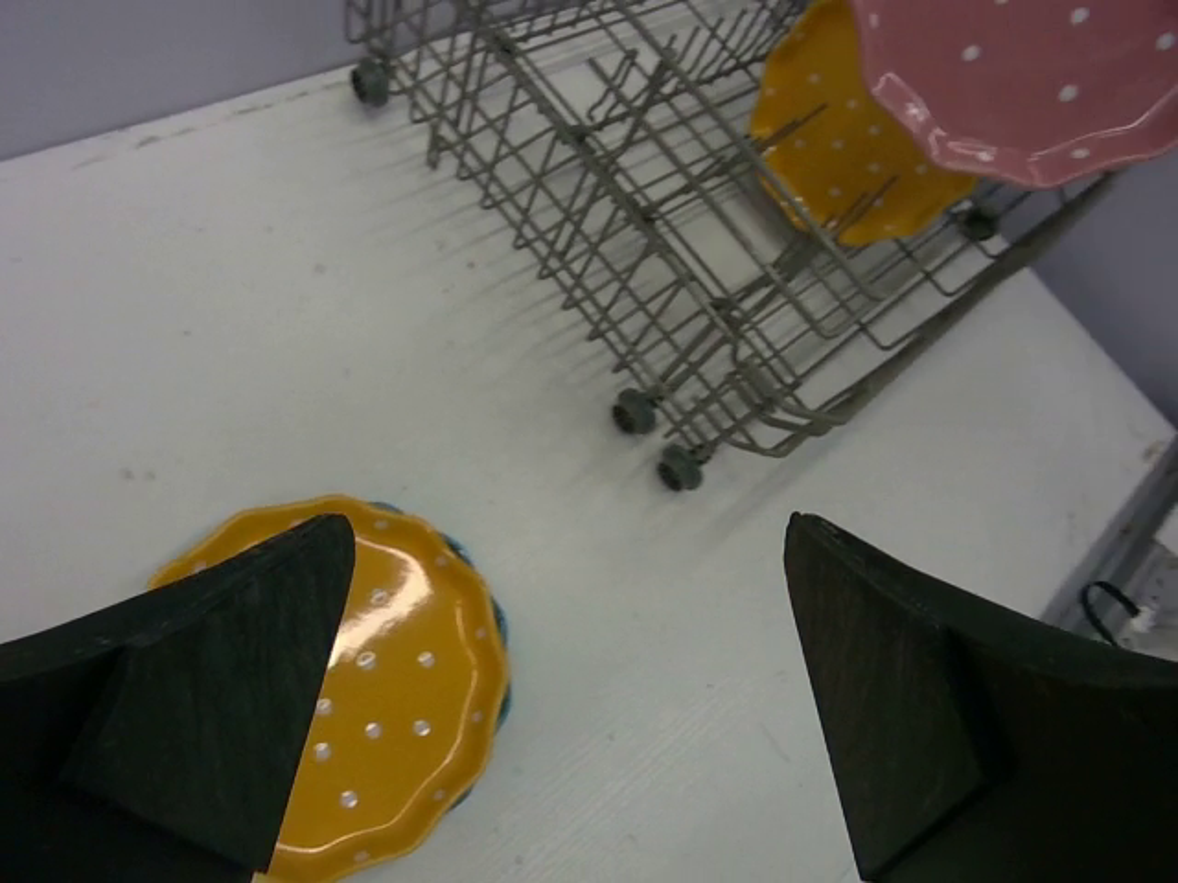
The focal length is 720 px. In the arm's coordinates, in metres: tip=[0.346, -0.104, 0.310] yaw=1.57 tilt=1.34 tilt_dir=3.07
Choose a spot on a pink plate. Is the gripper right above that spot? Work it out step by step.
Pink plate: pixel (1033, 92)
Spot straight below the gripper: (440, 690)
Error right in the picture ~ 0.293 m
Error up in the picture ~ 0.318 m
Picture right, in the arm's axes = (cos(yaw), sin(yaw)) = (cos(1.57), sin(1.57)) = (0.001, 1.000)
Picture up, in the arm's axes = (-sin(yaw), cos(yaw)) = (-1.000, 0.001)
Move = error right * picture right + error up * picture up = 0.293 * (0.001, 1.000) + 0.318 * (-1.000, 0.001) = (-0.318, 0.293) m
Target = tip + move = (0.346, -0.104) + (-0.318, 0.293) = (0.028, 0.189) m
Length of the move = sqrt((-0.318)**2 + 0.293**2) = 0.432 m
Lined up (within 0.02 m)? 0.432 >= 0.02, so no
